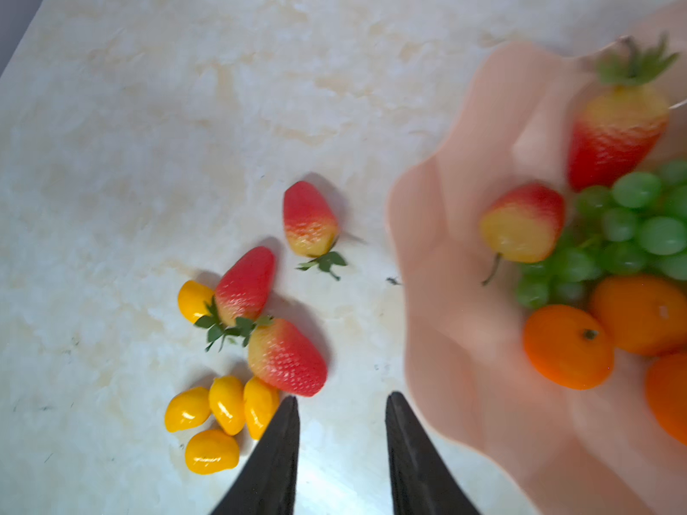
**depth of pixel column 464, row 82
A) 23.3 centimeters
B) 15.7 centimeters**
A) 23.3 centimeters

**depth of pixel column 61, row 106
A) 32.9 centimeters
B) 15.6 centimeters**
A) 32.9 centimeters

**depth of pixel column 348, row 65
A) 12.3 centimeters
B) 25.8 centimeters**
B) 25.8 centimeters

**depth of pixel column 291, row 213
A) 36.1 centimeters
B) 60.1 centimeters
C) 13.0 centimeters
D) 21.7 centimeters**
D) 21.7 centimeters

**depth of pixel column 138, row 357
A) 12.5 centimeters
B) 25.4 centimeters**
B) 25.4 centimeters

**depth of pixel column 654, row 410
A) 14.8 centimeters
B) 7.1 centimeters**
A) 14.8 centimeters

